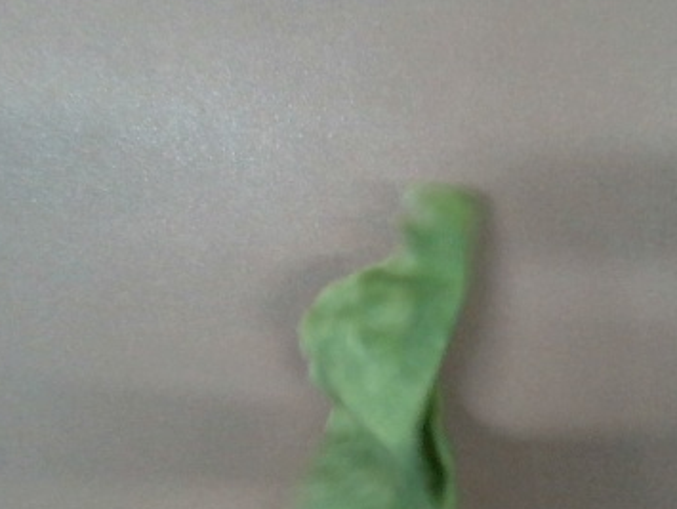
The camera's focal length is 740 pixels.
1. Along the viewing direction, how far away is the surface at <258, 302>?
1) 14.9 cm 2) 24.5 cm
2
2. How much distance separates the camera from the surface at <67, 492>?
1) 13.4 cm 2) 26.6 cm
2
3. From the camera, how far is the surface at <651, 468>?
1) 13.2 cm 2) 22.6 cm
2
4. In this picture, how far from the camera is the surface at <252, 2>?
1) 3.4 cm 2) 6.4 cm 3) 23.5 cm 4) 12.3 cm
3
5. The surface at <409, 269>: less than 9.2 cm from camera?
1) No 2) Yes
1
